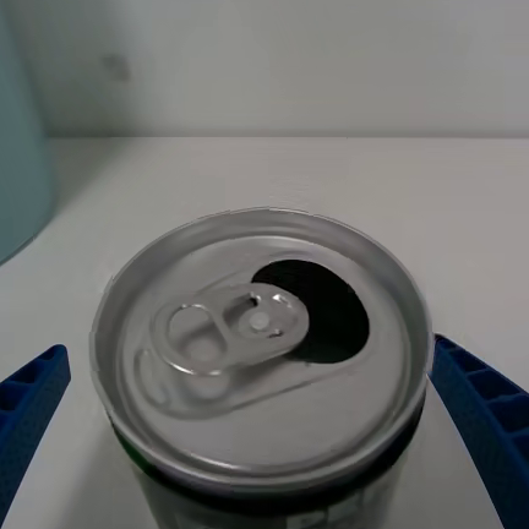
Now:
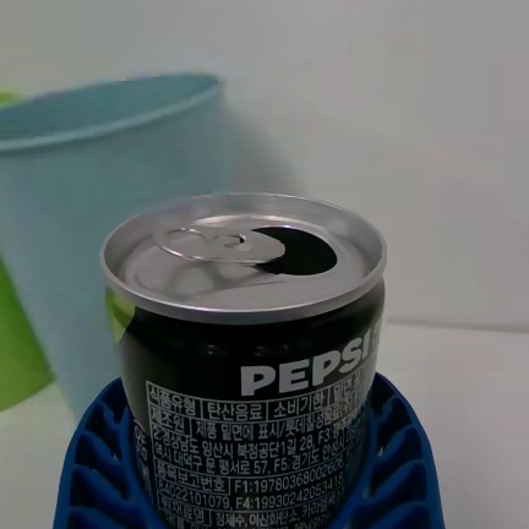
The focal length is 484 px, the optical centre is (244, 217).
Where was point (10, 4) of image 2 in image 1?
out of view
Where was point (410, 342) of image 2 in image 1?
[243, 149]
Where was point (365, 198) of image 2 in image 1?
out of view
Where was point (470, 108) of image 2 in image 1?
out of view
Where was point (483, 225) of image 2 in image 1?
out of view
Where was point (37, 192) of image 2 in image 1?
out of view
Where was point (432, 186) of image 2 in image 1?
out of view
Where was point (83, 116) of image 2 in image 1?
out of view
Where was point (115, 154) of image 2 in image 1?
out of view
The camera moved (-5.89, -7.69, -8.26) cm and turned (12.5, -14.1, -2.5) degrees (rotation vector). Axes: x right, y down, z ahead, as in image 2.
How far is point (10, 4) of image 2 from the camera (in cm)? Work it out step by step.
Match in image 1: out of view, so can't triangulate
Depth by eye ≈ 39.2 cm
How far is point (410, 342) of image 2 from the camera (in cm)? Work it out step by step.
Match in image 1: (243, 149)
Lens distortion: small
With the camera's turn undone = (243, 149) rotated by (-12.5, 14.1, 2.5) degrees = (365, 258)
Parallax in y = 258 - 342 = -84 px
Pixels from centre = 258 - 217 = 41 px
Depth = (focal length × move down - pixels from centre × move ahead) / parallax = (484 × (-7.69) - 41 × (-8.26)) / (-84) = (-3721.96 - (-338.66)) / (-84) = -3383.3 / (-84) = 40.3 cm
